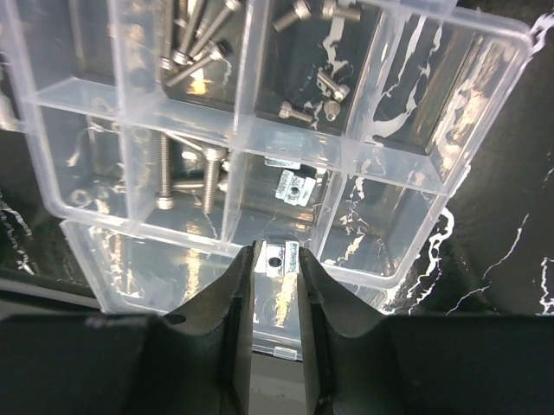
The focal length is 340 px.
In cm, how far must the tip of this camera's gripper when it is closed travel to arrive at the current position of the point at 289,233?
6.9

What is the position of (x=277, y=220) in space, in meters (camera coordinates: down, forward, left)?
(0.006, 0.217, 0.002)

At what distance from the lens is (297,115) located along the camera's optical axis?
17.7 cm

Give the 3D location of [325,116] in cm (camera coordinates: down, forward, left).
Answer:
(-5.0, 17.7, -2.4)

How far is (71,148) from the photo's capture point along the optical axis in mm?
190

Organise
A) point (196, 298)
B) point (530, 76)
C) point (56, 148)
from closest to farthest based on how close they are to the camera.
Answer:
1. point (196, 298)
2. point (530, 76)
3. point (56, 148)

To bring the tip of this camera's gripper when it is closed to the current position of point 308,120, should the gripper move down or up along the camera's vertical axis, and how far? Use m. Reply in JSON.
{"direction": "up", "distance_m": 0.067}

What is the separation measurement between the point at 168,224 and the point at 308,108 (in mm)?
103

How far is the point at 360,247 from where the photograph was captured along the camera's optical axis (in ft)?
0.73

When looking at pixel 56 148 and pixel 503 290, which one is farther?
pixel 503 290

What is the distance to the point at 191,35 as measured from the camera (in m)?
0.16

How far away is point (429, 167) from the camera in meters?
0.18

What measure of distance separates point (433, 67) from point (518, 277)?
15.6 cm

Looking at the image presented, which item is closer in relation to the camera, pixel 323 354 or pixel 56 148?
pixel 323 354

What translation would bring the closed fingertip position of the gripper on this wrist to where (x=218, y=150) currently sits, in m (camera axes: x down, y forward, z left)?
(-0.051, 0.027, 0.030)

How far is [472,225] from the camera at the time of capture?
20.4cm

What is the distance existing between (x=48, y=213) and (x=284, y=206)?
17.2 centimetres

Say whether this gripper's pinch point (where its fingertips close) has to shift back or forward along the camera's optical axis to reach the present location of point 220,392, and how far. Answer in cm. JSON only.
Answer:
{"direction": "back", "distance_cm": 8.3}

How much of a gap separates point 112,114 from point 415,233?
0.16 metres

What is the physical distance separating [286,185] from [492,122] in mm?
112

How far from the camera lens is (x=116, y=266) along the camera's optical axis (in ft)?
0.86

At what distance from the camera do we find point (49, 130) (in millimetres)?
168

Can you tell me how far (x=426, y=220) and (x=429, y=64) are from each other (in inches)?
2.92

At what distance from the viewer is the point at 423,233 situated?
0.560 ft

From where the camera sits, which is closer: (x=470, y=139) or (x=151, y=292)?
(x=470, y=139)

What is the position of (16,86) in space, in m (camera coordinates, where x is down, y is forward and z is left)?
(-0.056, 0.150, 0.118)

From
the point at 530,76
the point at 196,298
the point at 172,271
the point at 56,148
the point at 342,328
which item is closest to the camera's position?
the point at 342,328
